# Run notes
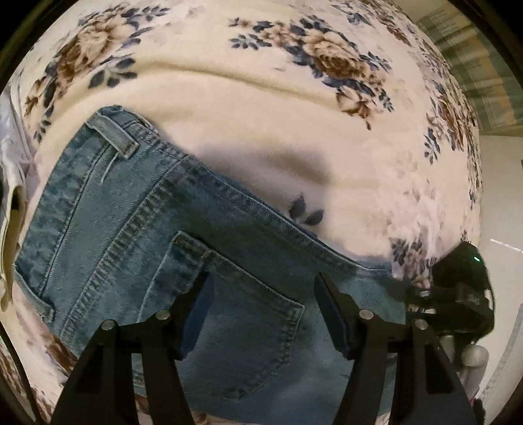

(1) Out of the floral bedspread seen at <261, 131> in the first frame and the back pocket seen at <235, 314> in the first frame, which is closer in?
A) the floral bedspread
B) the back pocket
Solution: B
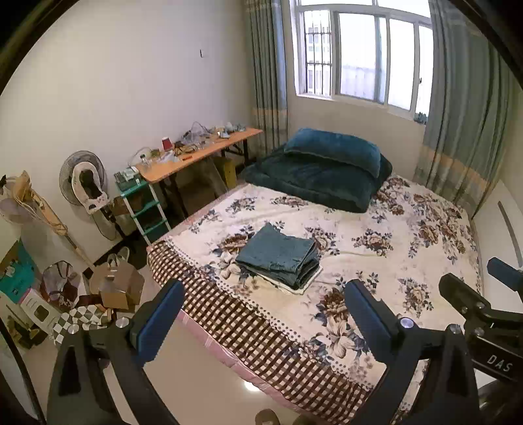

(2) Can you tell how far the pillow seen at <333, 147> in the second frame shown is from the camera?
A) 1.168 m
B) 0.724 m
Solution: A
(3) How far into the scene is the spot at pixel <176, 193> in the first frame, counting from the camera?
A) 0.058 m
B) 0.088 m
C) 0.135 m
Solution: C
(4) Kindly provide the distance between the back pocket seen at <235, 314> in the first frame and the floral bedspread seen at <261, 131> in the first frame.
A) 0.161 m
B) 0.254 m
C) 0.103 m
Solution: A
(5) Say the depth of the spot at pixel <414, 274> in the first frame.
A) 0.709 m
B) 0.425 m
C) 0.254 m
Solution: C
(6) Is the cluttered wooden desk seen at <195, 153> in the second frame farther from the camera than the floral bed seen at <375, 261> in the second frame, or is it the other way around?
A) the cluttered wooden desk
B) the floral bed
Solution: A
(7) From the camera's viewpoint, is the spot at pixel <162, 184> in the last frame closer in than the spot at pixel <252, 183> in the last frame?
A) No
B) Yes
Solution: A
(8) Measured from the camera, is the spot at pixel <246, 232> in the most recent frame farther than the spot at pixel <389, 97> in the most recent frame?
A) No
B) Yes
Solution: A
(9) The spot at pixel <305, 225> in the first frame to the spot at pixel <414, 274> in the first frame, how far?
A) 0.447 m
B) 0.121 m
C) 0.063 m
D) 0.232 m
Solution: D
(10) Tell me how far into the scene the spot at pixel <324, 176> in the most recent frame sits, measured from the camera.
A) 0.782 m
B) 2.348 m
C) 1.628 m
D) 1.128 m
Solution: D
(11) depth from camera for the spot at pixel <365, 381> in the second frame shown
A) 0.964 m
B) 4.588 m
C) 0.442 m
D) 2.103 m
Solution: C
